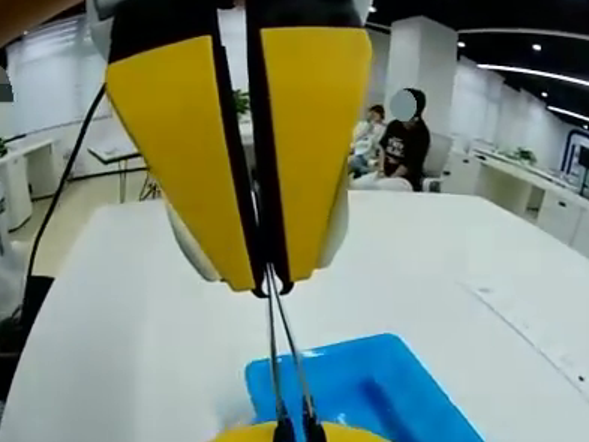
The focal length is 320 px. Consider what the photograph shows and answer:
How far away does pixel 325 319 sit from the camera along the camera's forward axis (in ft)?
1.05

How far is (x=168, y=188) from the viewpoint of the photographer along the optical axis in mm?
49

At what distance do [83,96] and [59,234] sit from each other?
227.5 centimetres

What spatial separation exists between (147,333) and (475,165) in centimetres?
325.7

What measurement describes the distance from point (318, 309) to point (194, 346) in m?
0.14

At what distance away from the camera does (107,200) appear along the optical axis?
2994 mm

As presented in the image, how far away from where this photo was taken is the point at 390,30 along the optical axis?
13.649ft

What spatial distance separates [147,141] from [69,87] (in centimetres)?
473.9

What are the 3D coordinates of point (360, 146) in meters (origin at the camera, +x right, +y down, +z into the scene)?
(0.688, -0.815, 3.282)

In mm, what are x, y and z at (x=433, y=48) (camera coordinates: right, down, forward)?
(1854, -2490, 3644)

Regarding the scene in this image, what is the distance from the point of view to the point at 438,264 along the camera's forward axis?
1.545ft

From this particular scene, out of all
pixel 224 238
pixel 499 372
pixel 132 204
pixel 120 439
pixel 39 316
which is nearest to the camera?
pixel 224 238

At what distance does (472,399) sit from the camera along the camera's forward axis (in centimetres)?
21.9

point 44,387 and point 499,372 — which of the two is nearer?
point 44,387

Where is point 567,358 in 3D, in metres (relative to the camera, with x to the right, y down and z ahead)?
(0.345, 0.152, 0.259)

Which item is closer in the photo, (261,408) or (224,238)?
(224,238)

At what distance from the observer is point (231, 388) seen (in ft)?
0.74

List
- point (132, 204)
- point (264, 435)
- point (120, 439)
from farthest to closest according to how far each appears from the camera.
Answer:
point (132, 204), point (120, 439), point (264, 435)

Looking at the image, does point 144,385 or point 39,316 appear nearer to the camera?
point 144,385

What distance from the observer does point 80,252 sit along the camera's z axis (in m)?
0.42

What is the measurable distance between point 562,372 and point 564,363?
0.79 inches

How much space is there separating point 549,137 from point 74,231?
24.786ft

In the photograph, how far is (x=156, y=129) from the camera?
0.160 ft
